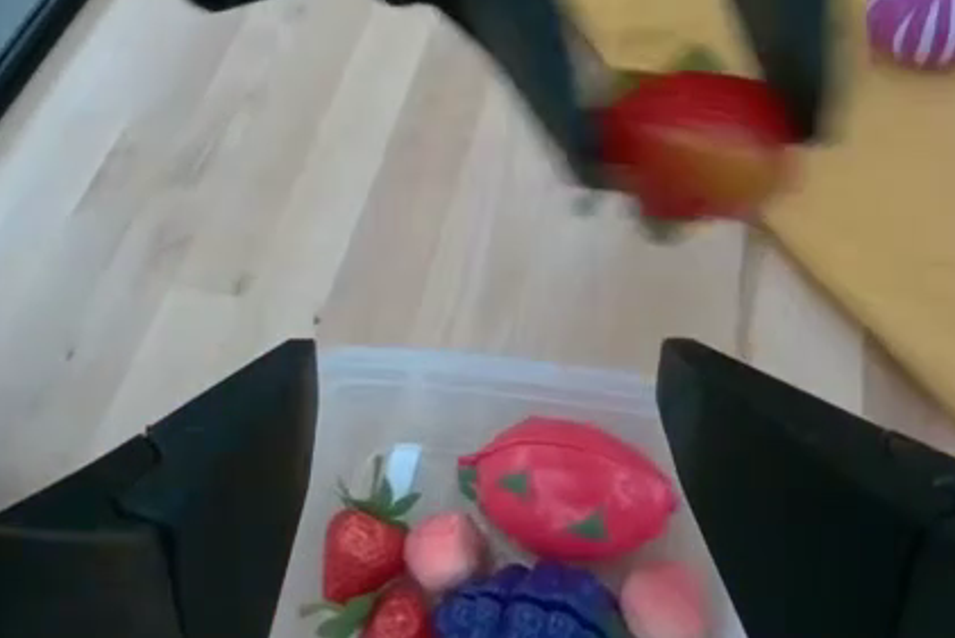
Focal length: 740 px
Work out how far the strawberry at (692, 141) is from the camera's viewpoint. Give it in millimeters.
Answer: 85
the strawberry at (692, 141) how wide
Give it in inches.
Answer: 1
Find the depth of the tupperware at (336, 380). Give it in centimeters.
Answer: 29
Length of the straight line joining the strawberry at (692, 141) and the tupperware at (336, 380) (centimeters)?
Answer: 22
